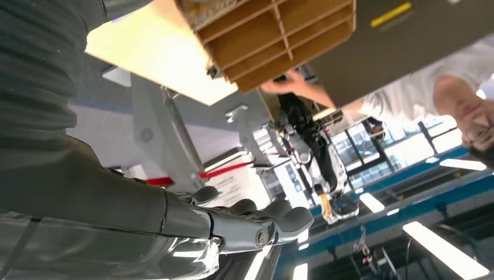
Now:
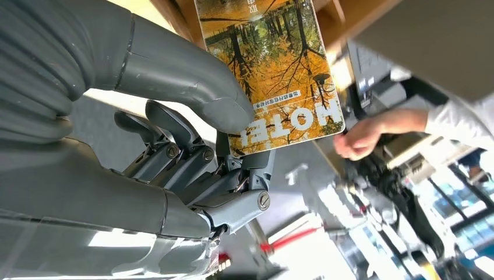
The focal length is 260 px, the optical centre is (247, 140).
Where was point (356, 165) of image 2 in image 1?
[288, 114]
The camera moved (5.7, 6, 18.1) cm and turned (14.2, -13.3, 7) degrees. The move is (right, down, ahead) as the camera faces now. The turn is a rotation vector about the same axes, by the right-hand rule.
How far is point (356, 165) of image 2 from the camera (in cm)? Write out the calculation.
In image 1: (288, 114)
Lens distortion: small
Corrected for the turn = (288, 114) rotated by (-14.2, 13.3, -7) degrees = (354, 170)
Disparity in y = 170 − 165 = 5 px, too small to triangulate
Depth ≈ 194.8 cm
